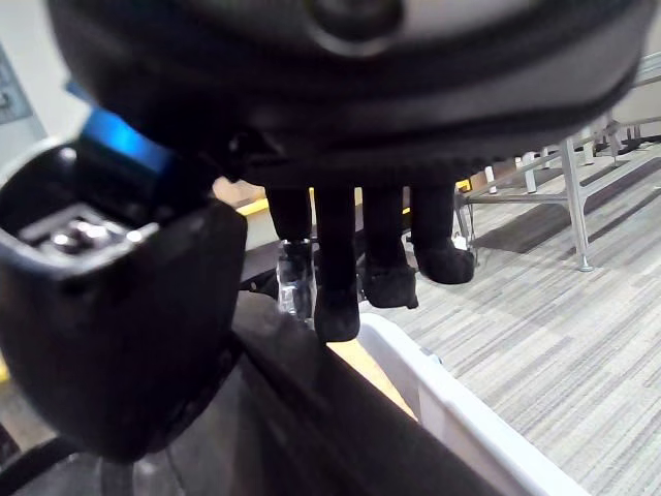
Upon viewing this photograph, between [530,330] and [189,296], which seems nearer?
[189,296]

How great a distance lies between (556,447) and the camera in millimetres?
692

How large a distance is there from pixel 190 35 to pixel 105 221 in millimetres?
32

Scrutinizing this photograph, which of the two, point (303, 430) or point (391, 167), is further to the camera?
point (303, 430)

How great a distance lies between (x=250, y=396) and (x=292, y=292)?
0.117 ft

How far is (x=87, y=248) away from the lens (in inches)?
1.84

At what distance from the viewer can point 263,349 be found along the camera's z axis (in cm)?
9.5

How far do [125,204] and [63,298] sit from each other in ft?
0.056

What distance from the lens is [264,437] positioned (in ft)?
0.299

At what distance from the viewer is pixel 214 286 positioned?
0.067 meters

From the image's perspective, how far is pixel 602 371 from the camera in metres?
0.812

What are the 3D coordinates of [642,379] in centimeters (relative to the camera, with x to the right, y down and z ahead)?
(75.3, 29.5, 75.1)

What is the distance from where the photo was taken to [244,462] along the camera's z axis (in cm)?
10.5

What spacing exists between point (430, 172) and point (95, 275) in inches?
2.47

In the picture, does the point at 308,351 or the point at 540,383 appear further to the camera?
the point at 540,383

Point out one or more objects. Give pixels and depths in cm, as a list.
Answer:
- housing (309,414): 8.3 cm

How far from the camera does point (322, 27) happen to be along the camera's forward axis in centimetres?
4.1

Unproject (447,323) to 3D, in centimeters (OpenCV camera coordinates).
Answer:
(43.1, 25.5, 121.7)
